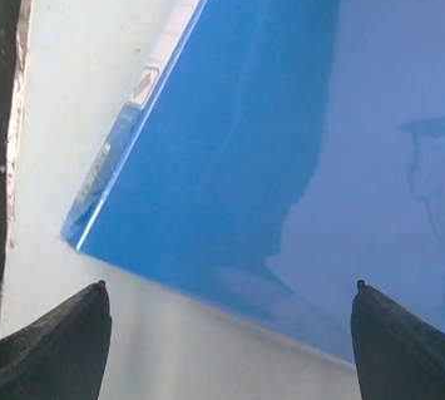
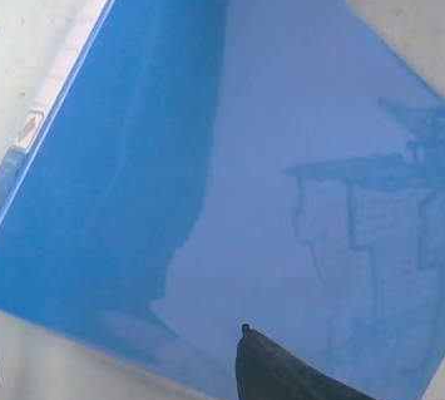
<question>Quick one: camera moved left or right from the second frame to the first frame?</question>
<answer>left</answer>
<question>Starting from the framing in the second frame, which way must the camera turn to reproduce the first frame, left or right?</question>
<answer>left</answer>
